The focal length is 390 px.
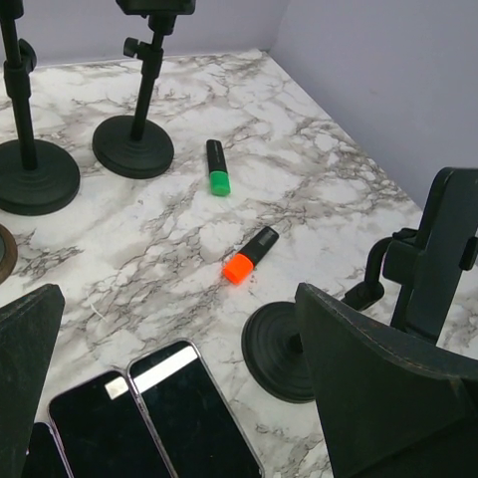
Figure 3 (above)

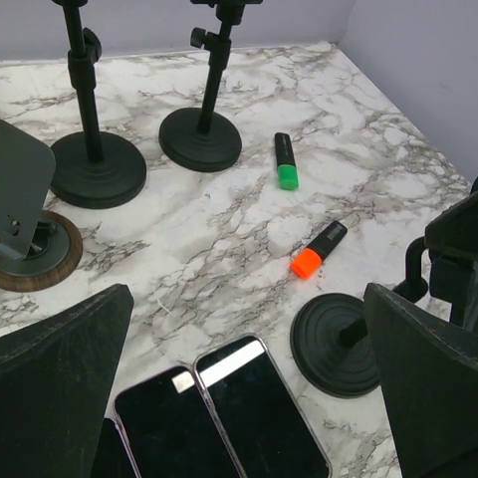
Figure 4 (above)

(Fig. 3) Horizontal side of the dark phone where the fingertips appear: right
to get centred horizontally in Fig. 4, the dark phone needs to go right.
